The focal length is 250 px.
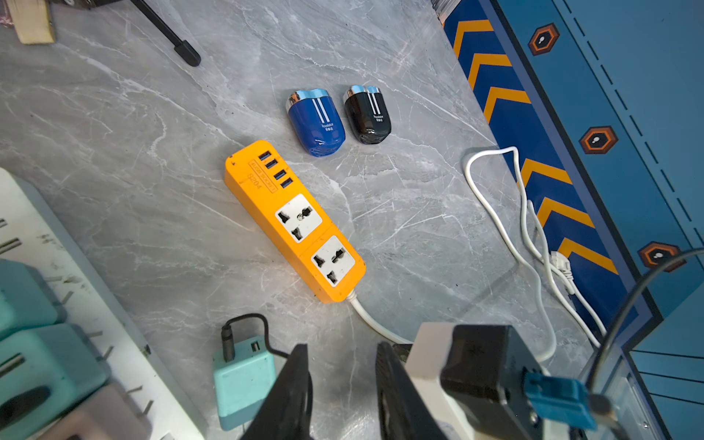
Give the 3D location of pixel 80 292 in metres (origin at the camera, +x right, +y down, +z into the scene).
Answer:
(-0.169, 0.046, 0.158)

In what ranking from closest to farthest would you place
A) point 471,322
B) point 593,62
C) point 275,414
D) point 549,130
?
1. point 275,414
2. point 471,322
3. point 593,62
4. point 549,130

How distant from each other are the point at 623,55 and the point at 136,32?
2.165ft

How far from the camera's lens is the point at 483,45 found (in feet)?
1.76

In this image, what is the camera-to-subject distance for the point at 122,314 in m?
0.18

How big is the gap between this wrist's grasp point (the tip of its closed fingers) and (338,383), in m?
0.17

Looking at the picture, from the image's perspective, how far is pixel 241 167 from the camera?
221 mm

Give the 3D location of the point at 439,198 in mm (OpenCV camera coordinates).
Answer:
(141, -25, 367)

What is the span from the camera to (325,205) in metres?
0.28

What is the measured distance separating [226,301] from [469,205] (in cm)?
36.1

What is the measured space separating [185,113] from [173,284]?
15.4 centimetres

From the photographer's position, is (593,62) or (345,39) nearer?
(345,39)

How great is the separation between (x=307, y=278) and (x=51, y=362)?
6.18 inches

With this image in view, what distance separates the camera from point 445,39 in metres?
0.51

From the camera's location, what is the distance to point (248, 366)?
0.17 meters

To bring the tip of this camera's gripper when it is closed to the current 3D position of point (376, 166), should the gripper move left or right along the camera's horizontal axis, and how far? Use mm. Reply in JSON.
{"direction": "right", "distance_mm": 43}

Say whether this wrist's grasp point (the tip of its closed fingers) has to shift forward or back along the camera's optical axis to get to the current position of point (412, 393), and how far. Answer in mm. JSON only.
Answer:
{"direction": "back", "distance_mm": 24}

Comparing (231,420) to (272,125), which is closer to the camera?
(231,420)

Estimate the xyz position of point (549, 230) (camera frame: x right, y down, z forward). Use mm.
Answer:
(428, 29, 513)

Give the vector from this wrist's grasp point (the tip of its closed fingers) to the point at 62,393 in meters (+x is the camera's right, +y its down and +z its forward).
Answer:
(-0.130, 0.027, 0.018)

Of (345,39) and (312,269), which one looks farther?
(345,39)

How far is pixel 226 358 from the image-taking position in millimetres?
178

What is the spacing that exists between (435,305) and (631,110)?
17.11 inches

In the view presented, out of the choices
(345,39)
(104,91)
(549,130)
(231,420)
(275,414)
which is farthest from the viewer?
(549,130)

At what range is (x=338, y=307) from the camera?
0.26m

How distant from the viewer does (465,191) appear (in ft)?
1.31

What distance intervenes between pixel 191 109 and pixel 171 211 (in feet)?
0.33
